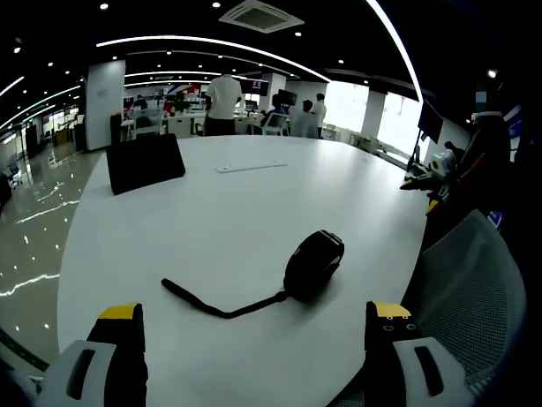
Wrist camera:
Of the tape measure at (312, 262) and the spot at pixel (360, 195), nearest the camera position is the tape measure at (312, 262).
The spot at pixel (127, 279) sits 196 millimeters from the camera.
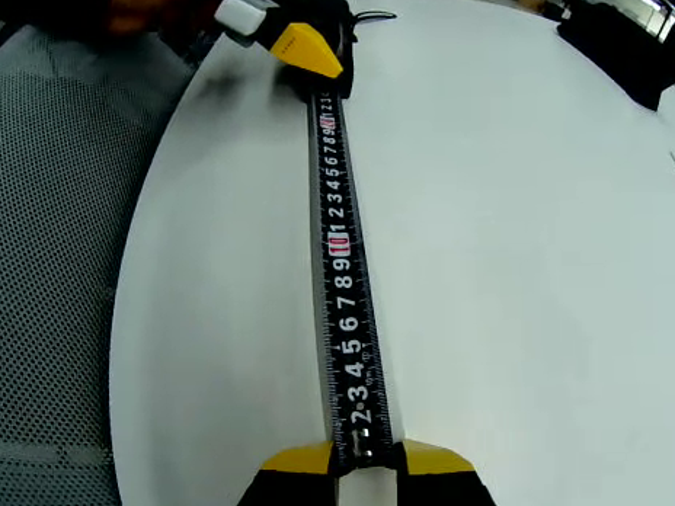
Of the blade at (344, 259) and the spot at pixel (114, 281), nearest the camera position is the blade at (344, 259).
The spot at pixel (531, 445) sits 104 millimeters from the camera.
